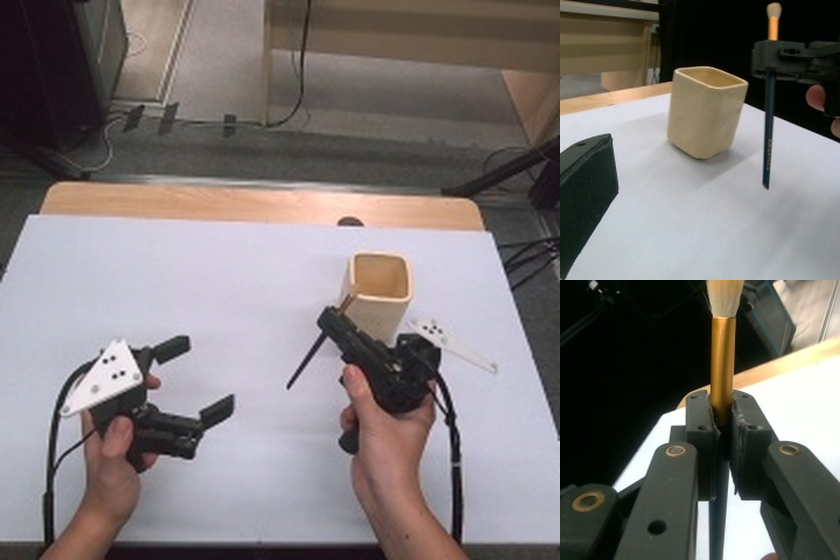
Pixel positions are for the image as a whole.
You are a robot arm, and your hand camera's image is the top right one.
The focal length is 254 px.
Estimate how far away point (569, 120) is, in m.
0.388
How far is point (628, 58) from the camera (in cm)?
179.7
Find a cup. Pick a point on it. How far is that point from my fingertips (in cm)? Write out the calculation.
Where the fingertips would meet: pixel (737, 144), depth ≈ 11.2 cm
Cup: pixel (706, 110), depth ≈ 31.9 cm
Ahead = object depth - fingertip depth = 31.9 - 11.2 = 20.7 cm
Right of the fingertips ≈ -2.1 cm
Down from the fingertips ≈ -4.0 cm
Total distance = √(ahead² + right² + down²) = √(20.7² + (-2.1)² + (-4.0)²) = 21.2 cm
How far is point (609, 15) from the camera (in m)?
1.502
